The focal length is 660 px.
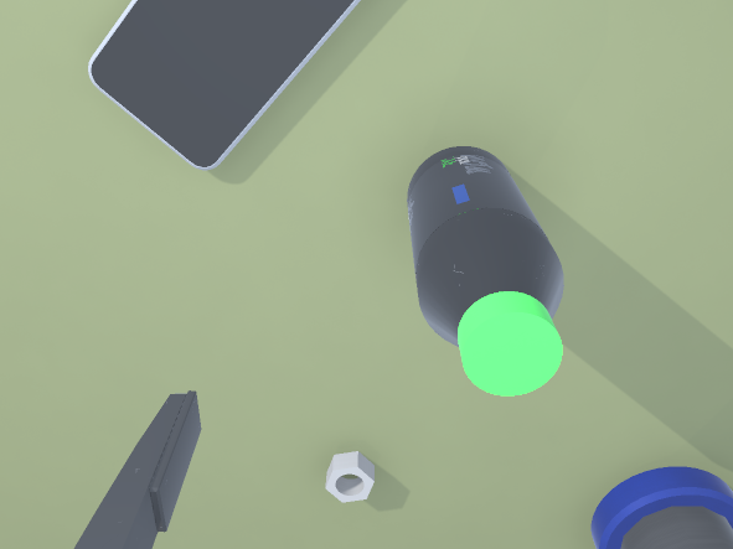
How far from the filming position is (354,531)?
424 millimetres

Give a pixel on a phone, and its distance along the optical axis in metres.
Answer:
(216, 52), 0.286 metres

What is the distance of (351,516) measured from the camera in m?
0.418

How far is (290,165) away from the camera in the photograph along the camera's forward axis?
31.7cm

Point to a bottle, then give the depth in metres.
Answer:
(485,270), 0.213 metres

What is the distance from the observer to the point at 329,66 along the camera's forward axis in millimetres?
296

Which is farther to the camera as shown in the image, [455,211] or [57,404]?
[57,404]

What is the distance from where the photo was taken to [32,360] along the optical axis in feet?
1.209

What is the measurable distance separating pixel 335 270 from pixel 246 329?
6.1 centimetres

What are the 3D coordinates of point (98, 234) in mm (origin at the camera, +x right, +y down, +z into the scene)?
(-135, -20, 334)

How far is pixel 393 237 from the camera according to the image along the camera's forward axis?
1.091 feet

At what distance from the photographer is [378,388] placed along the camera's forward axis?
0.374 m

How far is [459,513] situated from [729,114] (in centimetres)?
27.3

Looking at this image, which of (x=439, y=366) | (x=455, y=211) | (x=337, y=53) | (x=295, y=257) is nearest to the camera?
(x=455, y=211)

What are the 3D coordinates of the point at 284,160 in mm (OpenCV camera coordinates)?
(-39, -55, 316)

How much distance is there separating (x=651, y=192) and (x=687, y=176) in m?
0.018

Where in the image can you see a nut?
(347, 485)

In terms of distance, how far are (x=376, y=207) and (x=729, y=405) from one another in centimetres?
23.4

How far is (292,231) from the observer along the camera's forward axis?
33.2cm
